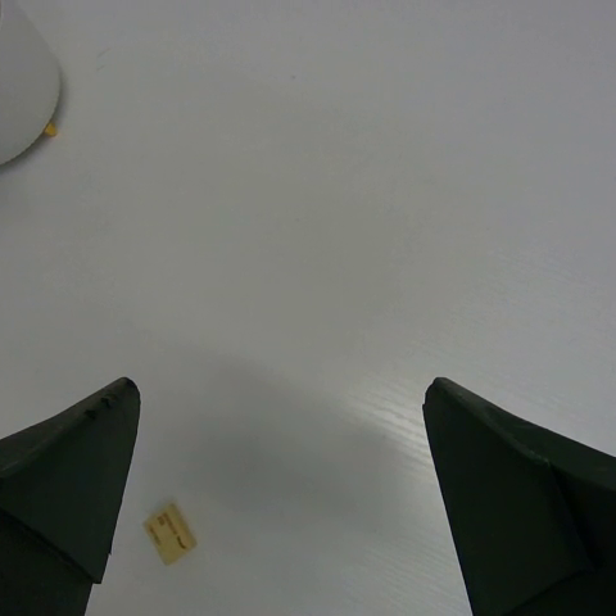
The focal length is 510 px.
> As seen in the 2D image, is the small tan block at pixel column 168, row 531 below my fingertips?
yes
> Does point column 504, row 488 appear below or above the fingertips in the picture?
below
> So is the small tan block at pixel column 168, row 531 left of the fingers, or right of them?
left
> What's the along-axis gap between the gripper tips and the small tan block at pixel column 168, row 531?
1.2 inches
